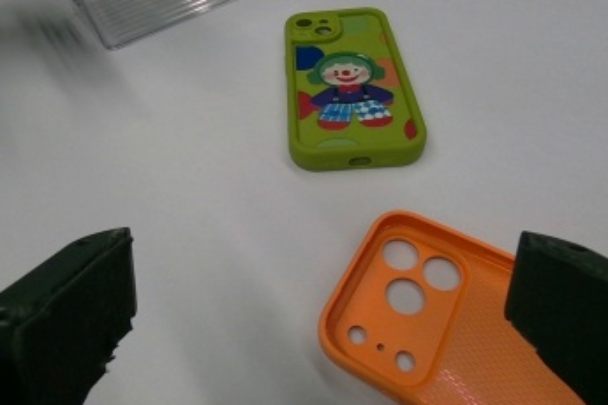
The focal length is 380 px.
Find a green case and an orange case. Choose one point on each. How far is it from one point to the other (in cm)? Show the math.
Green case: at (355, 124), depth ≈ 21.5 cm
Orange case: at (474, 375), depth ≈ 14.3 cm
Difference in the image plane ≈ 11.6 cm
Depth difference = 21.5 − 14.3 = 7.2 cm
Distance = √(difference in the image plane² + depth difference²) = √(11.6² + 7.2²) = 13.7 cm
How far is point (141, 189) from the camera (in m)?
0.22
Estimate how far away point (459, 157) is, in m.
0.21
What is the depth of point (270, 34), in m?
0.30
